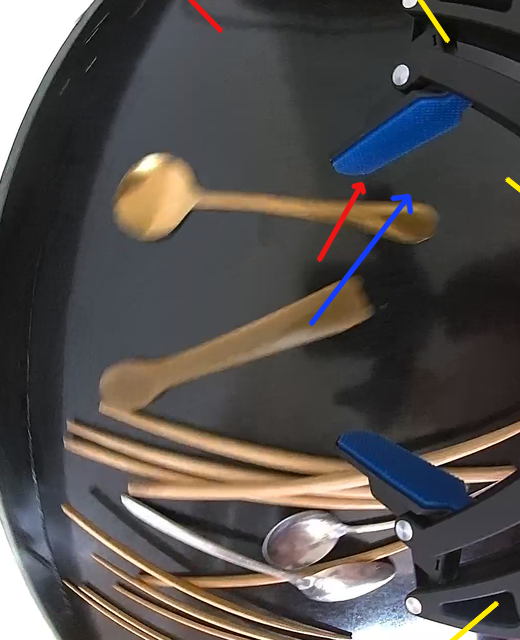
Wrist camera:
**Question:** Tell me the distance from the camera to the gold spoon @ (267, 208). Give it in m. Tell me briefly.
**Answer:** Depth: 0.143 m.

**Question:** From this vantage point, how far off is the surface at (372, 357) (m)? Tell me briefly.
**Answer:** I'd estimate 0.137 m.

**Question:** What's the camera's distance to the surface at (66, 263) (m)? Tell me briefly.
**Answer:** I'd estimate 0.168 m.

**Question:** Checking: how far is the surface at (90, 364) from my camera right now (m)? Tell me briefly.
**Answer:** Its depth is about 0.168 m.

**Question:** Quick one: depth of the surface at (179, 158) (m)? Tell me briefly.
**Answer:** It's about 0.150 m away.

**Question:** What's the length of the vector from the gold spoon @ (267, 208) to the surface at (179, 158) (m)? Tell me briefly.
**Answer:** About 0.060 m apart.

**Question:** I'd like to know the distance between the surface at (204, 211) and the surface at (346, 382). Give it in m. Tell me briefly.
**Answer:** Straight line: 0.109 m.

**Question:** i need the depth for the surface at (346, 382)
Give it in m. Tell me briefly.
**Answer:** It's roughly 0.140 m from the lens.

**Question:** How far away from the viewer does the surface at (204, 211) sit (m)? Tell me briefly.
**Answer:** I'd say 0.150 m.

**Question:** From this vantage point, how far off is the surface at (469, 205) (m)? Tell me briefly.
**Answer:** Close to 0.121 m.

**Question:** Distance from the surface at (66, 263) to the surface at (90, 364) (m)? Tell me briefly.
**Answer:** It's about 0.066 m.

